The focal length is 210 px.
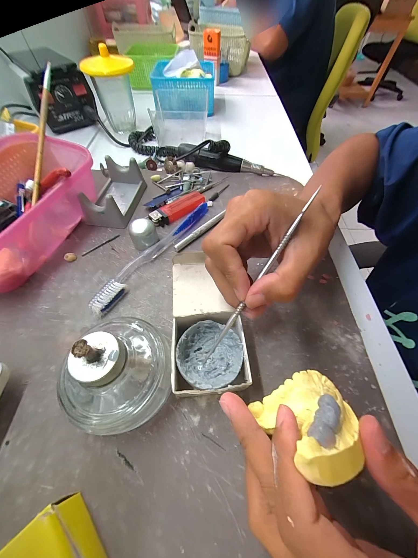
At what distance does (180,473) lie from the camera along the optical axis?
0.473 feet

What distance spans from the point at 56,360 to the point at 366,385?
0.262 metres

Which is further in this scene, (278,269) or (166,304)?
(166,304)

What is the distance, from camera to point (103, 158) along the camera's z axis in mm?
415

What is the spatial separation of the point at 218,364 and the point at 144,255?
0.139 metres

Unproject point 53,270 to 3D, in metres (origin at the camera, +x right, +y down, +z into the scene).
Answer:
(-0.173, -0.009, 0.235)

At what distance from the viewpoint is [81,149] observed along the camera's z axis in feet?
0.842

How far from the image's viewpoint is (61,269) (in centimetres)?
23.6

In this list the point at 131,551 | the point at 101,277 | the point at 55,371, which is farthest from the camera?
the point at 101,277

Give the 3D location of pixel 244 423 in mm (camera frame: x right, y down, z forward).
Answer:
(20, 80, 118)

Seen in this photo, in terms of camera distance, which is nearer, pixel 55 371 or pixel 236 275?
pixel 236 275

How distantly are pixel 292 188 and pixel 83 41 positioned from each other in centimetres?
100.1

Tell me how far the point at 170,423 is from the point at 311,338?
0.139 metres

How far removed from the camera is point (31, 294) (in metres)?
0.219

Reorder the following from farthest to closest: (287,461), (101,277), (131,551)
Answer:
1. (101,277)
2. (131,551)
3. (287,461)

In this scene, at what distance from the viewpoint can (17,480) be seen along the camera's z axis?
5.57 inches

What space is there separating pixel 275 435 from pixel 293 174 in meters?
1.208

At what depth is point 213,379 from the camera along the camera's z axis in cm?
15.3

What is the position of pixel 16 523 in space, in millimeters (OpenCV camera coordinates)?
(-118, 151, 131)

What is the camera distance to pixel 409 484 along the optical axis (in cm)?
9.4

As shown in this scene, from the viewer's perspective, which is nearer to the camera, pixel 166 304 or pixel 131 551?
pixel 131 551

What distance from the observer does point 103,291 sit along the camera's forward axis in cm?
20.8

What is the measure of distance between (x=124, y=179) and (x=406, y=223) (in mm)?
373
